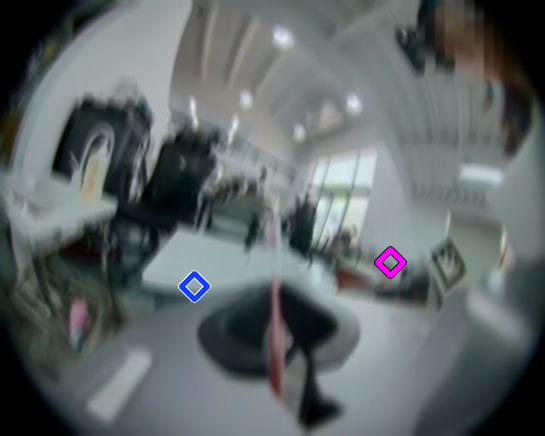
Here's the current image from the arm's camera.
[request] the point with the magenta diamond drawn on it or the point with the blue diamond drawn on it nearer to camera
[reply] The point with the blue diamond drawn on it is closer to the camera.
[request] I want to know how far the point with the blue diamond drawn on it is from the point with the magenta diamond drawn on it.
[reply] I'd say 4.17 m.
